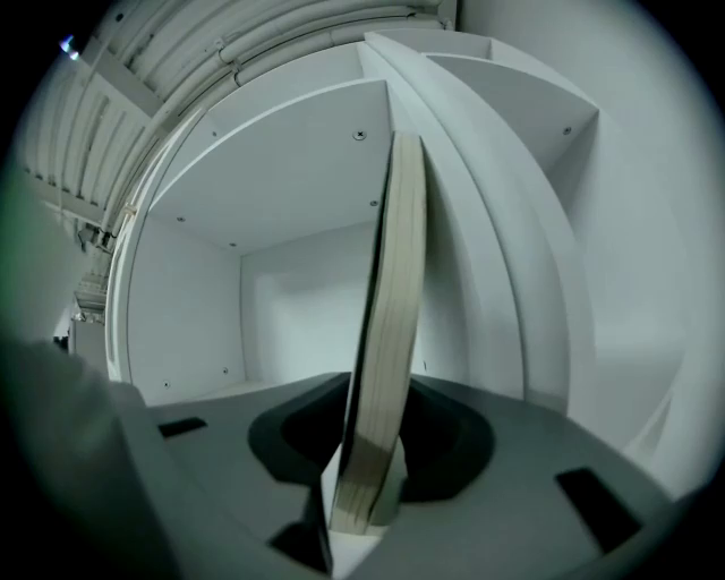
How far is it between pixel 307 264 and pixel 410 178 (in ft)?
0.949

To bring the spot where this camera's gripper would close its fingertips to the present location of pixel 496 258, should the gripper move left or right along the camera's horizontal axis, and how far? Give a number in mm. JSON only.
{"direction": "right", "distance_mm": 57}

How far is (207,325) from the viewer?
0.853 feet

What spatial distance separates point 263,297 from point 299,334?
121 millimetres

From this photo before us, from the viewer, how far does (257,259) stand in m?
0.358

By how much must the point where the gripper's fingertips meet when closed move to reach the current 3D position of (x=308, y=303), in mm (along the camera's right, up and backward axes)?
(-99, 23, -213)

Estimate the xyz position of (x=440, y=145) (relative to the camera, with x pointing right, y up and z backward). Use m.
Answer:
(0.039, 0.074, -0.069)

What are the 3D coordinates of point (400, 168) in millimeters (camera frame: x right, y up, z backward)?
(19, 61, -77)

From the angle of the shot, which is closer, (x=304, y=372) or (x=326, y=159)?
(x=326, y=159)

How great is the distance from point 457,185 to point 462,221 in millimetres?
19

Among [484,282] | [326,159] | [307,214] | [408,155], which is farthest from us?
[307,214]

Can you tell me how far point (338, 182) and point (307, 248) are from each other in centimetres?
15.9

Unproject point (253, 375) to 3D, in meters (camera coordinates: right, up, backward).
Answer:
(-0.249, -0.199, -0.321)

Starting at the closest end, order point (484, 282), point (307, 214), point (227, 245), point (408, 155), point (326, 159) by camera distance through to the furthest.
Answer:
point (484, 282), point (408, 155), point (326, 159), point (307, 214), point (227, 245)

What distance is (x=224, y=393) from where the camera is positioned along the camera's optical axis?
236 mm

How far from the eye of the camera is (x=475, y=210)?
6.0 cm

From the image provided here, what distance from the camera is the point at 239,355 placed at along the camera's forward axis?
0.321m

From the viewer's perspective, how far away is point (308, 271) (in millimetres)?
329

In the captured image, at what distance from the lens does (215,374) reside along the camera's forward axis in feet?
0.823

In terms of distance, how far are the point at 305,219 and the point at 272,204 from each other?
0.066m

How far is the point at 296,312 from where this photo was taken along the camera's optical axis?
323mm

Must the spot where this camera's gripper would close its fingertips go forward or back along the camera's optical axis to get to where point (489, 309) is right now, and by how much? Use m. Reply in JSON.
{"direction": "back", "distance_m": 0.053}

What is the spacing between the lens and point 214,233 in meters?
0.263

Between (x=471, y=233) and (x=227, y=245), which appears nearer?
(x=471, y=233)

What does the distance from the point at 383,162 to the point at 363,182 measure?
0.044m

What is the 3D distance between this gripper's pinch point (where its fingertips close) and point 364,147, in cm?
22.1
